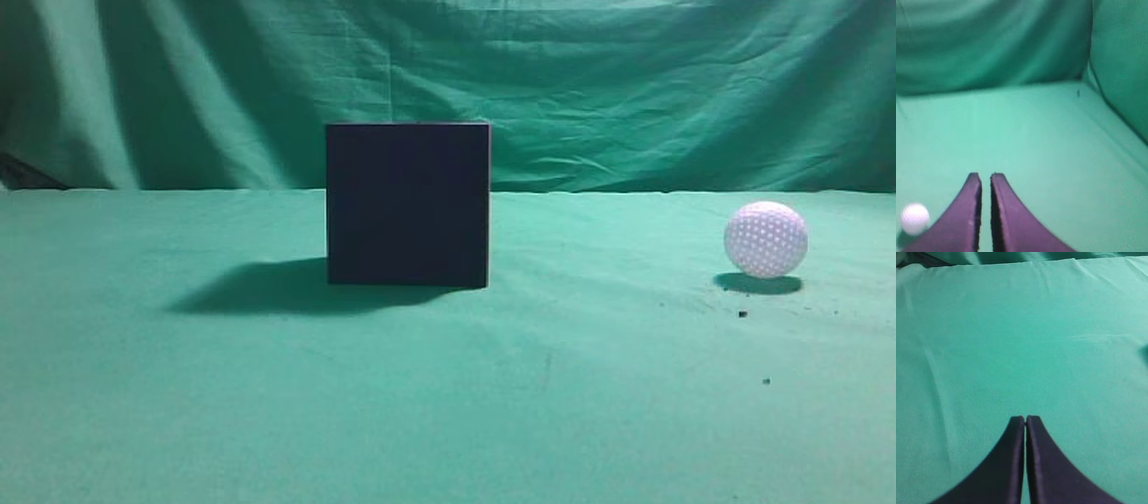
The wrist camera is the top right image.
In its own frame, the gripper should go toward the ball at (x=915, y=218) by 9.1 cm left and 20.1 cm down.
The remaining forward travel before the fingers are even with the ball at (x=915, y=218) is 16.9 cm.
